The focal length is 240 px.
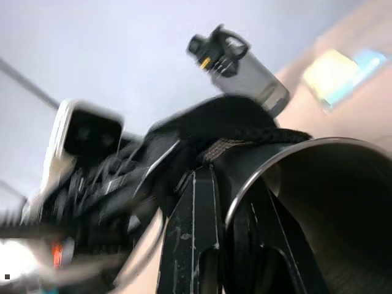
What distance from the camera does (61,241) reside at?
126 mm

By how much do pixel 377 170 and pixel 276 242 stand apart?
43 millimetres

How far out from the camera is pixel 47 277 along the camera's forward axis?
13.5 cm

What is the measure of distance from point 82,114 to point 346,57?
0.348 meters

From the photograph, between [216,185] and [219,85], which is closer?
[216,185]

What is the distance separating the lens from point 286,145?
0.233 feet

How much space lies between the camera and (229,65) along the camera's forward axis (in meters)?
0.417

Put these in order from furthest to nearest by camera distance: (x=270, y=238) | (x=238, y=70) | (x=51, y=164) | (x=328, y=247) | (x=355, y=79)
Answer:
(x=238, y=70) → (x=355, y=79) → (x=51, y=164) → (x=328, y=247) → (x=270, y=238)

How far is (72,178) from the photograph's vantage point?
159 mm

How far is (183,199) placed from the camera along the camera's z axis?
69 mm

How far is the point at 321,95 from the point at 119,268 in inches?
13.66

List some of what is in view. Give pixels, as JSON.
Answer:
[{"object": "metal cup", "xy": [331, 209]}]

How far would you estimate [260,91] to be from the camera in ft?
1.415

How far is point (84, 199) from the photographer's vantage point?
134mm

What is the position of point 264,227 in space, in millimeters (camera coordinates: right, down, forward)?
(17, 20, 60)

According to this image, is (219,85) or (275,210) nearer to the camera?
(275,210)

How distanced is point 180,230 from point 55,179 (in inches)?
5.35

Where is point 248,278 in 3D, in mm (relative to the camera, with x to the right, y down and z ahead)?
(14, 33, 62)
